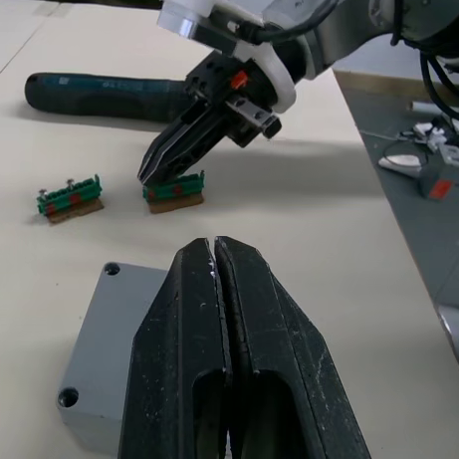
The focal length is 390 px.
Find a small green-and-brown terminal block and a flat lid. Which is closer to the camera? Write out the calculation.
Small green-and-brown terminal block: pixel (176, 190), depth ≈ 29.5 cm
Flat lid: pixel (109, 334), depth ≈ 16.6 cm
Compare the depths: 16.6 < 29.5
Closer: flat lid
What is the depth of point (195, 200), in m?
0.30
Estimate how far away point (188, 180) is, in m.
0.30
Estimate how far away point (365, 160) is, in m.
0.37
